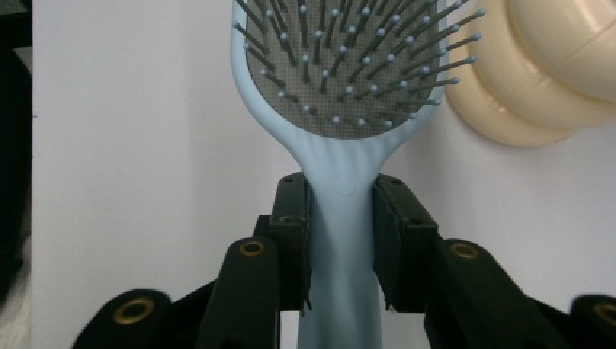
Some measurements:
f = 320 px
What's the depth to the surface at (356, 178), in m? Roughly is fine. -> It's roughly 0.09 meters from the lens.
How far into the scene is the surface at (520, 127), counting from the camera, in m? Roughly is fine. -> It's roughly 0.19 meters from the lens.
Q: distance between the surface at (520, 127) and the surface at (490, 175), in m? Roughly is fine. -> Around 0.04 meters, point to point.
The surface at (57, 87) is how far from the camera, in m? Roughly is fine. -> Close to 0.20 meters.
Say how far the surface at (57, 87) is from the surface at (204, 149). (in m) Roughly is fine. -> Somewhere around 0.10 meters.
For this image, determine the depth of the surface at (490, 175). (in m) Roughly is fine. -> I'd estimate 0.21 meters.
Give me the range from the camera to the surface at (204, 149). (in m) Roughly is fine. -> 0.20 meters or so.
Could you tell me how far apart the surface at (356, 178) and the surface at (111, 21) really are, in m? Roughly is fine. -> It's about 0.22 meters.
